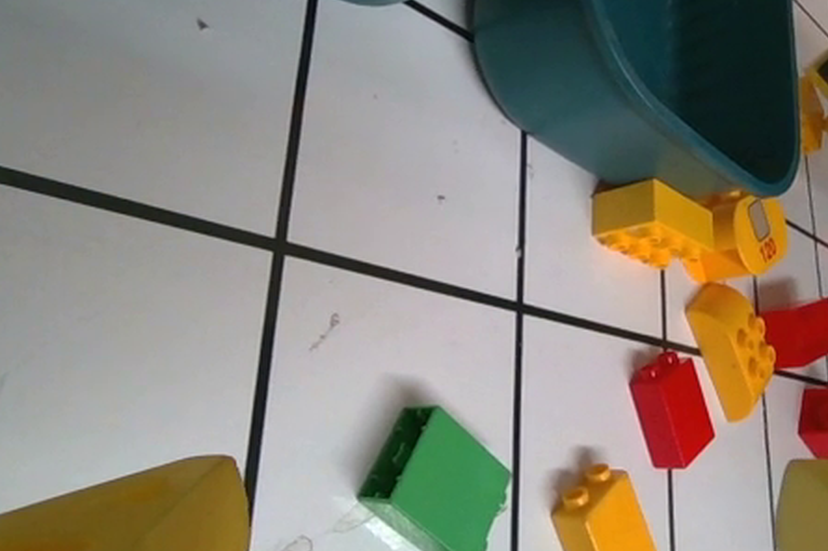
From the camera's perspective, is 'to the right of the green brick seen at <436, 483>' a wrong description of where the yellow brick seen at <603, 535> is?
a: yes
b: no
=> b
When the wrist drifts right in the image from above the green brick seen at <436, 483>, is it going toward or away from the yellow brick seen at <603, 535>?
a: toward
b: away from
=> a
